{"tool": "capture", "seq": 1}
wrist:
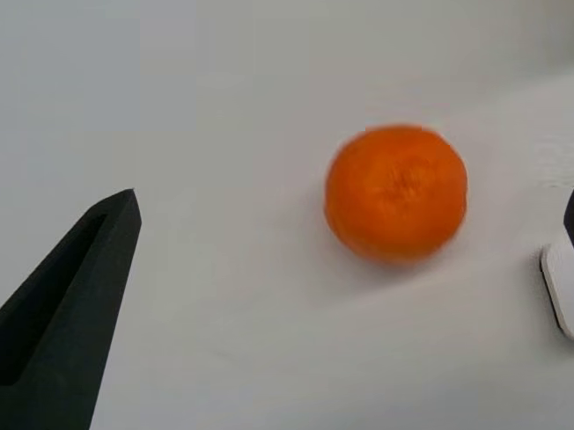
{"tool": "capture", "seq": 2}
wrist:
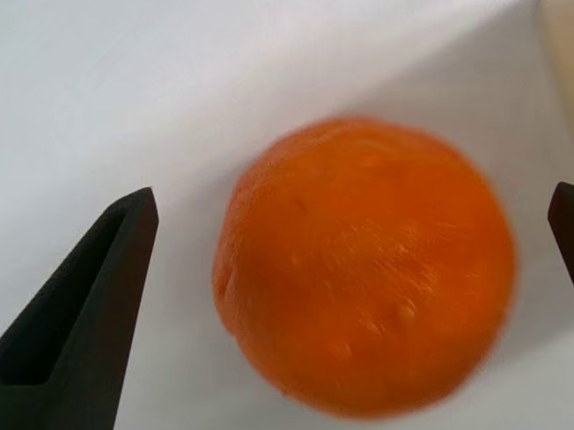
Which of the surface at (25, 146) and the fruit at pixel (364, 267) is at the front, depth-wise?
The fruit at pixel (364, 267)
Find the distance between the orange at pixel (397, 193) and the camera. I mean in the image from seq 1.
25.9 cm
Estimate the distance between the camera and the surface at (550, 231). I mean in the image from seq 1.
31.7 cm
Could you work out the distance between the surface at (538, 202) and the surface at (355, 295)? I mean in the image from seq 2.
9.9 cm
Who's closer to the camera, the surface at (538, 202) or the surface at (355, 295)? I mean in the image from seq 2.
The surface at (355, 295)
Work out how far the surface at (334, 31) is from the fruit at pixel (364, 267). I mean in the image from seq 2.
9.2 cm
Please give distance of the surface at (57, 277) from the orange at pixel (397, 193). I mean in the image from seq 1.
18.6 cm
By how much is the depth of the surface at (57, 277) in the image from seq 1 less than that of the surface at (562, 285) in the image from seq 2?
10.2 cm
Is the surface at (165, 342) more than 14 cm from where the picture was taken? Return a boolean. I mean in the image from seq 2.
True
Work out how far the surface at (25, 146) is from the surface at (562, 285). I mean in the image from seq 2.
19.3 cm
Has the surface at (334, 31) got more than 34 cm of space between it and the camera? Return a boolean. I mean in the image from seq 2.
False
